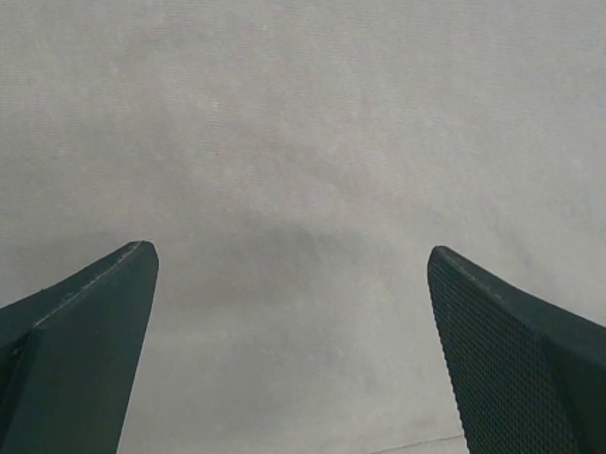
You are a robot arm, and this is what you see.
How far back from the lens is the surface at (x=571, y=49)? [metres]
=> 0.22
Could you check which is nearer to the camera, the surface at (x=540, y=416) or the surface at (x=377, y=385)?
=> surface at (x=540, y=416)
How far from the camera would you say the surface at (x=290, y=138) is? [metres]
=> 0.20
Work out whether the surface at (x=487, y=339) or the surface at (x=356, y=189) is the more distant one.
=> surface at (x=356, y=189)
How much distance separates the camera from the surface at (x=107, y=187)? [metres]
=> 0.18
How far is it from the surface at (x=540, y=416) over to the surface at (x=377, y=385)? [metres]
=> 0.15
